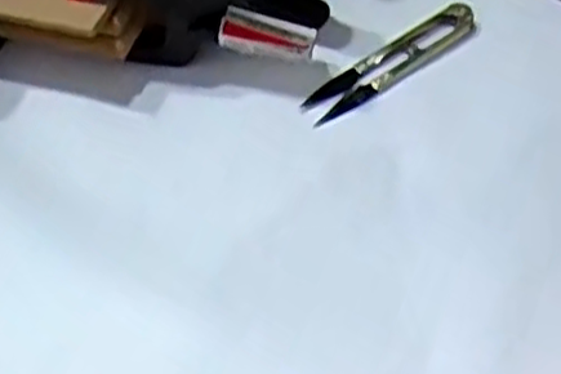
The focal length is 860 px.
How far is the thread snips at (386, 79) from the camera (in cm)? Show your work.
Edge pixels: (306, 109), (469, 6)
Actual size ≈ 9.6 cm
Size in the image = √((469 − 306)² + (109 − 6)²) = 193 px
Distance = focal length × actual size / size in the image = 860 × 9.6 / 193 = 42.8 cm
